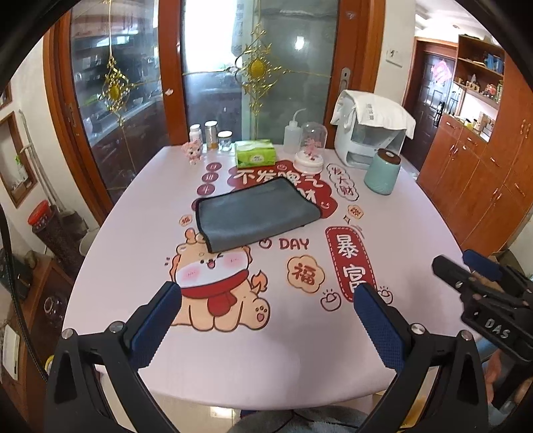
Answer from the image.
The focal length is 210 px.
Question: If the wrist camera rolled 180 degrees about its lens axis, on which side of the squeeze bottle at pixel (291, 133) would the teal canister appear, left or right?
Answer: left

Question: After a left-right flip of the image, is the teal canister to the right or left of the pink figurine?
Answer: left

